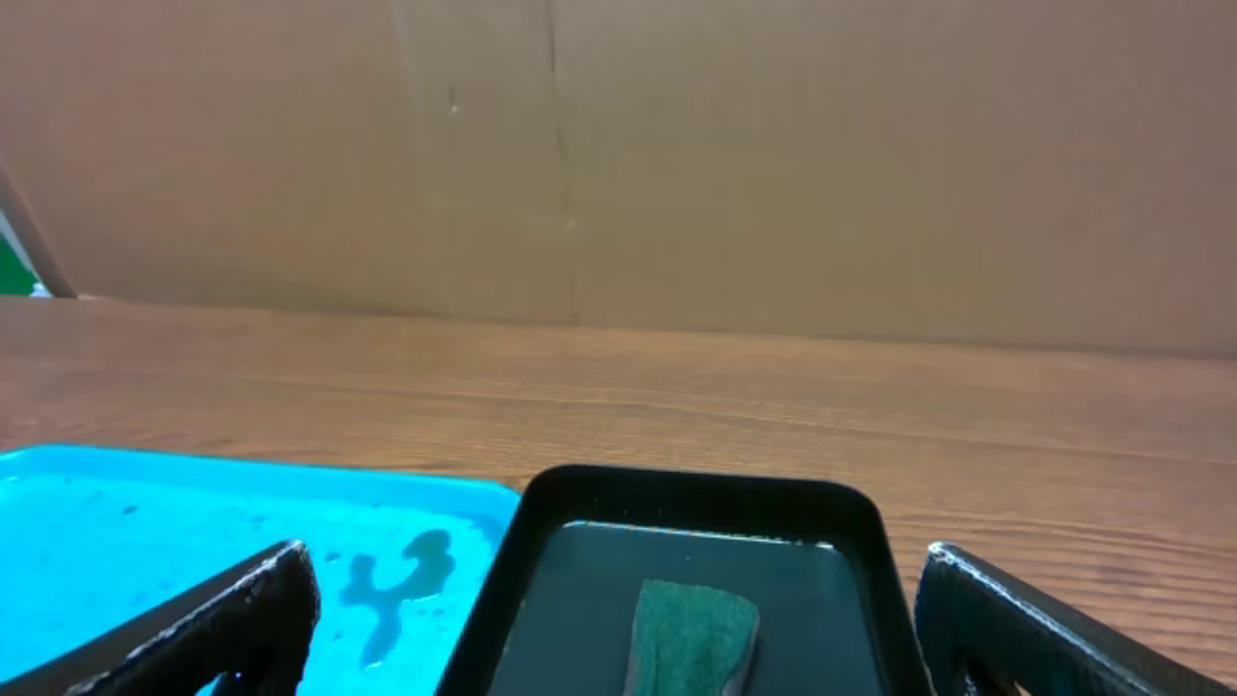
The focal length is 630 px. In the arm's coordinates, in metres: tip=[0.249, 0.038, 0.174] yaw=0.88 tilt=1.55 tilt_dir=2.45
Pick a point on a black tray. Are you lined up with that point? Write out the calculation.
Black tray: at (770, 540)
Going straight down, the gripper lands: below the picture
Error right in the picture: about 0.082 m
Error up in the picture: about 0.201 m
Picture right, in the arm's axes = (cos(yaw), sin(yaw)) = (cos(0.88), sin(0.88)) = (0.637, 0.771)
Picture up, in the arm's axes = (-sin(yaw), cos(yaw)) = (-0.771, 0.637)
Move = error right * picture right + error up * picture up = 0.082 * (0.637, 0.771) + 0.201 * (-0.771, 0.637) = (-0.103, 0.191) m
Target = tip + move = (0.249, 0.038) + (-0.103, 0.191) = (0.146, 0.229) m
Distance to move = sqrt((-0.103)^2 + 0.191^2) = 0.217 m
Lined up (within 0.02 m)? 0.217 >= 0.02, so no
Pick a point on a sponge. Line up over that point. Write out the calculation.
Sponge: at (692, 631)
Going straight down, the gripper lands: below the picture
Error right in the picture: about 0.029 m
Error up in the picture: about 0.123 m
Picture right, in the arm's axes = (cos(yaw), sin(yaw)) = (cos(0.88), sin(0.88)) = (0.637, 0.771)
Picture up, in the arm's axes = (-sin(yaw), cos(yaw)) = (-0.771, 0.637)
Move = error right * picture right + error up * picture up = 0.029 * (0.637, 0.771) + 0.123 * (-0.771, 0.637) = (-0.076, 0.101) m
Target = tip + move = (0.249, 0.038) + (-0.076, 0.101) = (0.173, 0.139) m
Distance to move = sqrt((-0.076)^2 + 0.101^2) = 0.126 m
Lined up before moving (within 0.02 m)? 0.126 >= 0.02, so no
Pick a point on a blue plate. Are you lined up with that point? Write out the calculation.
Blue plate: at (126, 522)
Going straight down, the gripper lands: below the picture
Error right in the picture: about -0.314 m
Error up in the picture: about 0.229 m
Picture right, in the arm's axes = (cos(yaw), sin(yaw)) = (cos(0.88), sin(0.88)) = (0.637, 0.771)
Picture up, in the arm's axes = (-sin(yaw), cos(yaw)) = (-0.771, 0.637)
Move = error right * picture right + error up * picture up = -0.314 * (0.637, 0.771) + 0.229 * (-0.771, 0.637) = (-0.377, -0.096) m
Target = tip + move = (0.249, 0.038) + (-0.377, -0.096) = (-0.128, -0.058) m
Distance to move = sqrt((-0.377)^2 + (-0.096)^2) = 0.389 m
Lined up (within 0.02 m)? 0.389 >= 0.02, so no
